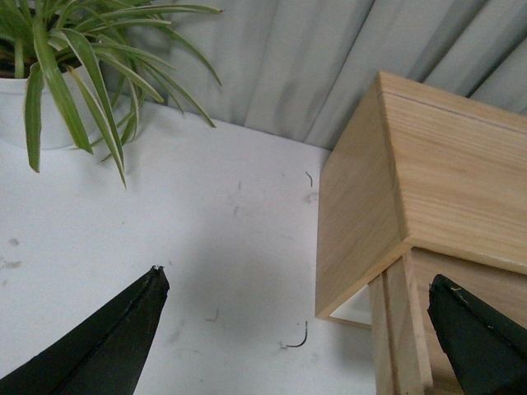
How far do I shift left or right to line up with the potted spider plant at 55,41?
9 in left.
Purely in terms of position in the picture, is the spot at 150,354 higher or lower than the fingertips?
Lower.
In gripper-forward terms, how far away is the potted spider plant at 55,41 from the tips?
~12 in.
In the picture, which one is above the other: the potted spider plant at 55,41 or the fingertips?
The potted spider plant at 55,41.
